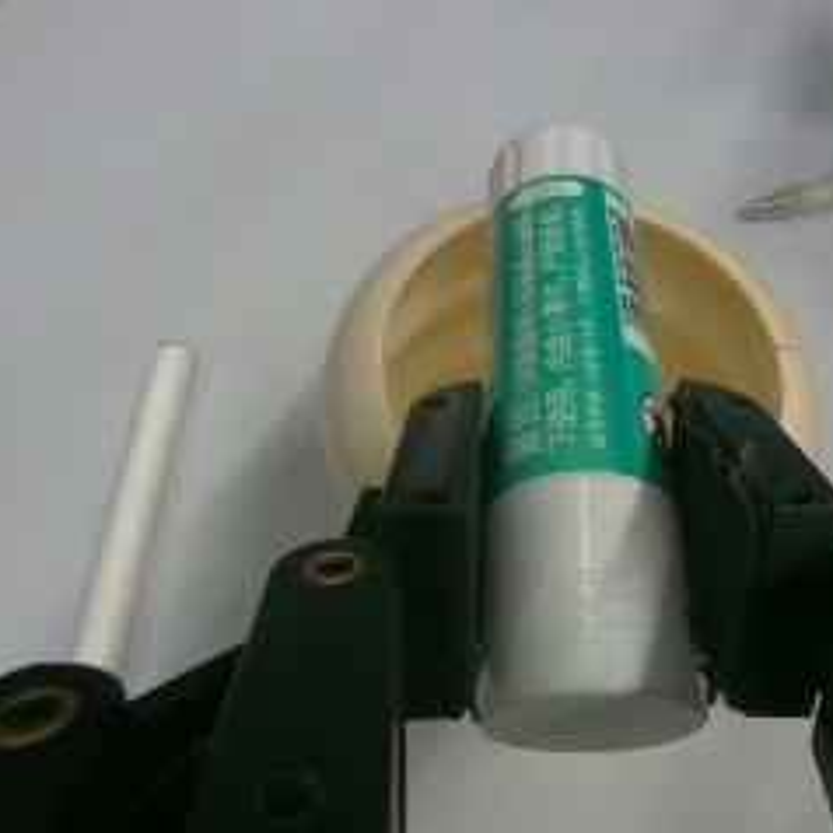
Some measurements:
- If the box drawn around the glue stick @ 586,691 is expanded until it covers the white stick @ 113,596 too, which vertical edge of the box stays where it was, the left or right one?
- right
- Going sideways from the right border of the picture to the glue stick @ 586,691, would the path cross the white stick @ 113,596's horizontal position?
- no
